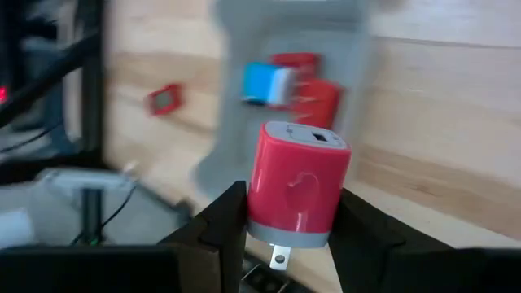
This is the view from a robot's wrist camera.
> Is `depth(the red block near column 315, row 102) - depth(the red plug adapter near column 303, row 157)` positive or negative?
positive
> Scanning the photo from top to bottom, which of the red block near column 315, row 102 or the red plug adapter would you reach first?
the red block
